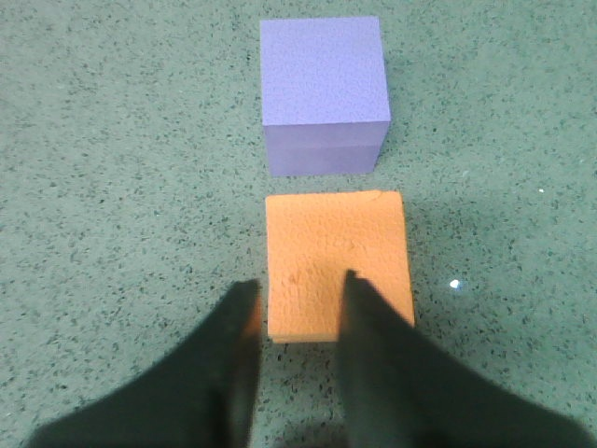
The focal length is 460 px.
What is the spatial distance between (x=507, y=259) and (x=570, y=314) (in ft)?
0.132

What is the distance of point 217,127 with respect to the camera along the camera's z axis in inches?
11.07

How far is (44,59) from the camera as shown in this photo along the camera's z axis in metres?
0.298

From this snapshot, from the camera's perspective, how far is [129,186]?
268 millimetres

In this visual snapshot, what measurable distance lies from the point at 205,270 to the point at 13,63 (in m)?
0.190

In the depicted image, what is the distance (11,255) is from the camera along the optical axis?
25.3 centimetres

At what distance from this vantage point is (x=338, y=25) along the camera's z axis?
232mm

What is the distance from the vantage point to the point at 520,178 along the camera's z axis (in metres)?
0.269

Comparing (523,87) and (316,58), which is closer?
(316,58)

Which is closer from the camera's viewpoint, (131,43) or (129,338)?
(129,338)

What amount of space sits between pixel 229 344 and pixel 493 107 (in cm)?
25.7

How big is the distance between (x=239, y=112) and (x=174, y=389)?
9.15 inches

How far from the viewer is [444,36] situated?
30.4 centimetres

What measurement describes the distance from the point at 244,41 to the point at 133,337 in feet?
0.637

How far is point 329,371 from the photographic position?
0.232m

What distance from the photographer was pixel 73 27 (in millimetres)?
307

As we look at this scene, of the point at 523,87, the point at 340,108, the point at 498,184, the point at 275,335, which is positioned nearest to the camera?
the point at 275,335

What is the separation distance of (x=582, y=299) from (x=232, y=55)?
24.9 centimetres

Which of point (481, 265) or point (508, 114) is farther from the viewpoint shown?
point (508, 114)

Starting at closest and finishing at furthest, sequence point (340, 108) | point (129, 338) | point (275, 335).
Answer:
point (275, 335) → point (340, 108) → point (129, 338)

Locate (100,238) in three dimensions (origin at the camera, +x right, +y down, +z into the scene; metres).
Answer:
(-0.111, 0.020, 0.257)

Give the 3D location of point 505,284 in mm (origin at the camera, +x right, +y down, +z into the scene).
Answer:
(110, 43, 247)

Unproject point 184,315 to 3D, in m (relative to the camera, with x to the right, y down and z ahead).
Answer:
(-0.061, 0.059, 0.242)
